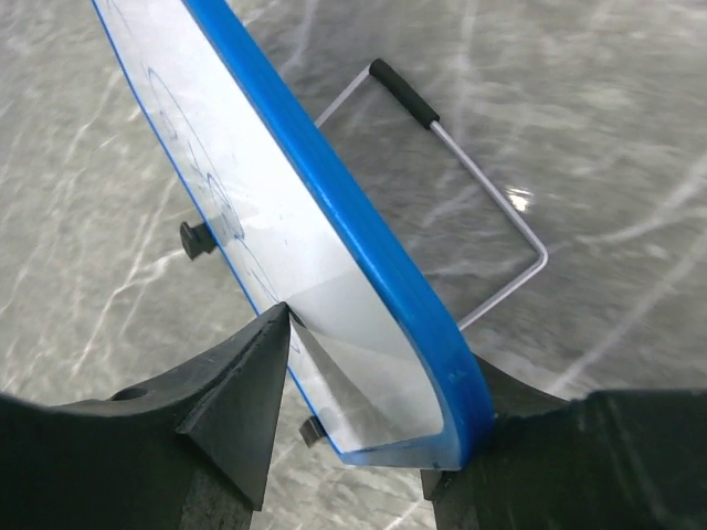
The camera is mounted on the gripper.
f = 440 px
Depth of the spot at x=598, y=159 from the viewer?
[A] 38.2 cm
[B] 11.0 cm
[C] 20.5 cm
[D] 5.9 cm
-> C
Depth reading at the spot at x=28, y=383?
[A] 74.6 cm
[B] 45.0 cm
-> B
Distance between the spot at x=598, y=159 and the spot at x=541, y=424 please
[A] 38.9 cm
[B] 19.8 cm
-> B
